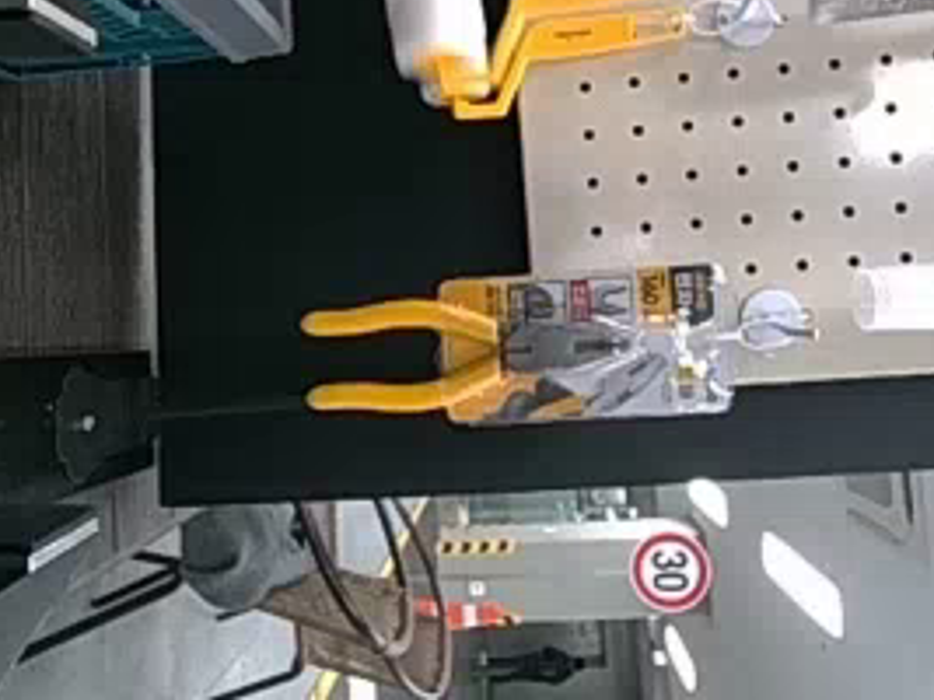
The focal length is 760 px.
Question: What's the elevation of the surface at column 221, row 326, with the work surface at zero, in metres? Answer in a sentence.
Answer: Measured up from the work surface, the surface at column 221, row 326 is at 0.050 metres.

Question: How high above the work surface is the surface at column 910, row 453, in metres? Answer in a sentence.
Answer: Measured up from the work surface, the surface at column 910, row 453 is at 0.485 metres.

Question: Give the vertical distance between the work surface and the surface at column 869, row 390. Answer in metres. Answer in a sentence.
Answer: Relative to the work surface, the height of the surface at column 869, row 390 is 0.464 metres.

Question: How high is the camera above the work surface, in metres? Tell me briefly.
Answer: The lens's height over the work surface is 0.278 metres.

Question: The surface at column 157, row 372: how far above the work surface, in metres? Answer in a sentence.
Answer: The surface at column 157, row 372 is 0.000 metres above the work surface.

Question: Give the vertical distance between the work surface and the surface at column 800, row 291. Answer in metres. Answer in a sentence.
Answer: Relative to the work surface, the height of the surface at column 800, row 291 is 0.417 metres.

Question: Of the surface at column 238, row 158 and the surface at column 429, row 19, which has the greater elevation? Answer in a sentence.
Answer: Of the surface at column 238, row 158 and the surface at column 429, row 19, the surface at column 429, row 19 is higher.

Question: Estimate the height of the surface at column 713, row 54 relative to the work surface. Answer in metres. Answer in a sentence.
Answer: The surface at column 713, row 54 is 0.380 metres above the work surface.

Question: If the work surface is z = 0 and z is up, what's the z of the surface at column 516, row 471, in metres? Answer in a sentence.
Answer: Relative to the work surface, the height of the surface at column 516, row 471 is 0.243 metres.

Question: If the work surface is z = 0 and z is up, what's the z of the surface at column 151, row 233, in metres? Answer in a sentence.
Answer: Measured up from the work surface, the surface at column 151, row 233 is at 0.000 metres.

